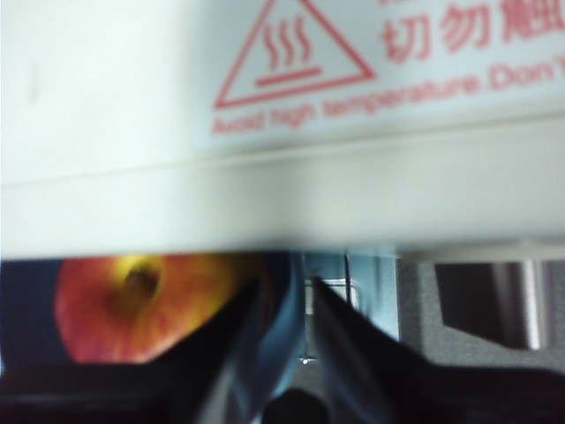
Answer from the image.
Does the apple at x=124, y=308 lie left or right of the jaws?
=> Left.
